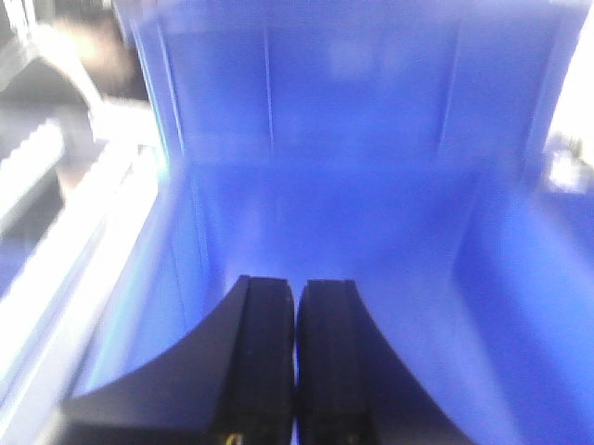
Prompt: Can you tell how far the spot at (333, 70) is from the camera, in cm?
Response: roughly 46.9 cm

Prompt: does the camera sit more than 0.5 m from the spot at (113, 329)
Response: no

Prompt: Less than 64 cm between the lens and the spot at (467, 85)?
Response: yes

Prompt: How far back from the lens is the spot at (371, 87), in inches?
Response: roughly 18.9 in

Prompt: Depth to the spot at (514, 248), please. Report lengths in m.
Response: roughly 0.431 m

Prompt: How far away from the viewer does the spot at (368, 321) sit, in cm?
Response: roughly 9.6 cm

